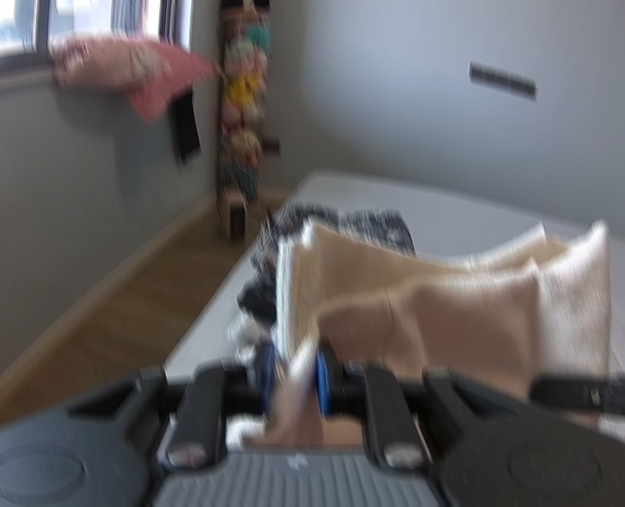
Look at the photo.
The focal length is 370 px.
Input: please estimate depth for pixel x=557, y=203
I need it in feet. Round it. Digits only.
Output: 6
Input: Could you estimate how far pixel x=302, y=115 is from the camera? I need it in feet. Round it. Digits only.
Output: 7
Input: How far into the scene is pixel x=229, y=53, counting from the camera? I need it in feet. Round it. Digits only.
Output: 6
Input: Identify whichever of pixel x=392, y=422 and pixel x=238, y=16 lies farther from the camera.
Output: pixel x=238, y=16
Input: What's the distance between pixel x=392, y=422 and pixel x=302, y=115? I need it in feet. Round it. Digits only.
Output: 7
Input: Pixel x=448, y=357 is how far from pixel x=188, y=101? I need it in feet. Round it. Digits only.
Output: 6
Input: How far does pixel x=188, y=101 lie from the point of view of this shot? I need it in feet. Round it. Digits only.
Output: 5
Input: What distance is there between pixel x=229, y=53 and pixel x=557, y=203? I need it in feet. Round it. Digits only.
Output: 7
